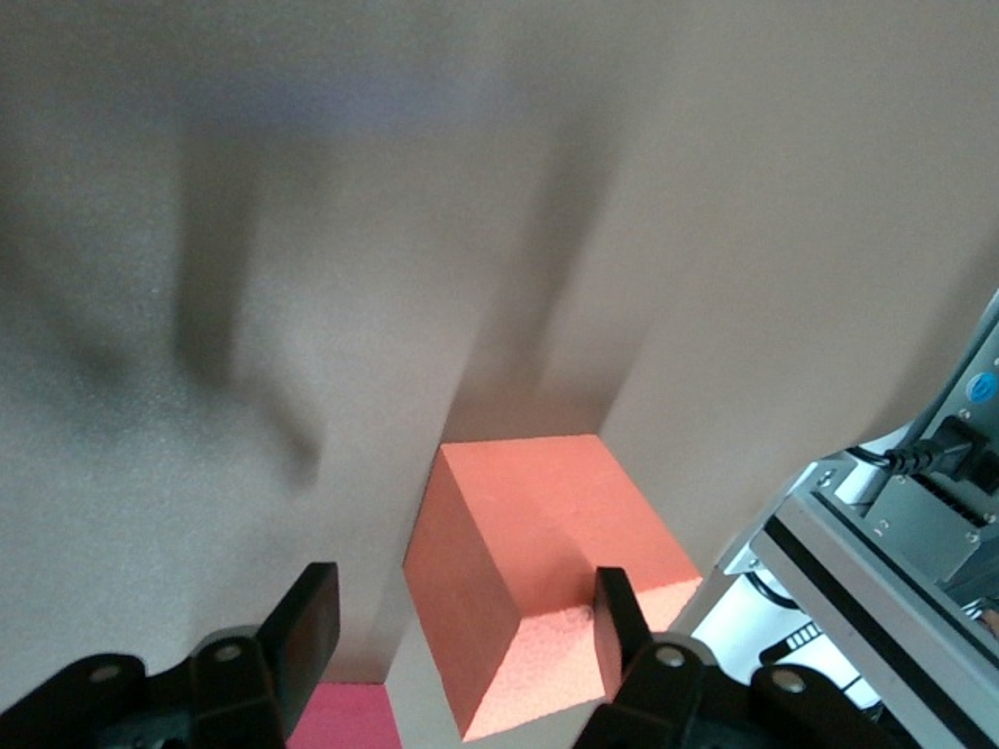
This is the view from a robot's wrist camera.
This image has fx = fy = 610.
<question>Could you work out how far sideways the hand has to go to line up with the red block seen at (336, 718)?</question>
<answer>0.05 m to the left</answer>
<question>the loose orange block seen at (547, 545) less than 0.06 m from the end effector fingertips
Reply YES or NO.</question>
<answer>YES</answer>
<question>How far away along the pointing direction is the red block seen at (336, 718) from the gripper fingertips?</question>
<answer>0.06 m</answer>
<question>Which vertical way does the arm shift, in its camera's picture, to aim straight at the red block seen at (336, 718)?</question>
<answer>down</answer>
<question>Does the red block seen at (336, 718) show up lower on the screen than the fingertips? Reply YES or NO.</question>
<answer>YES</answer>
